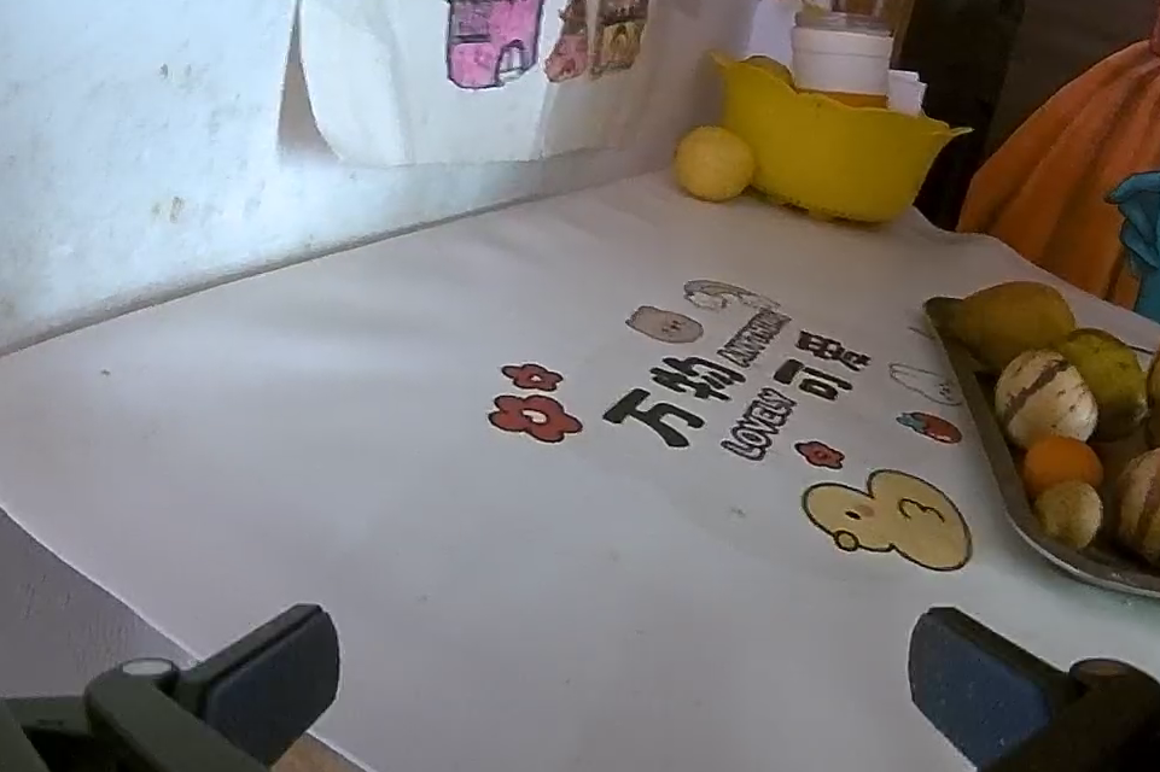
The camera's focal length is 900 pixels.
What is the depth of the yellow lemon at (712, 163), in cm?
69.5
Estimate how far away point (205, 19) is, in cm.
27.3
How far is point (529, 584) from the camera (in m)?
0.226
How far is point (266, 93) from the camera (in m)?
0.316
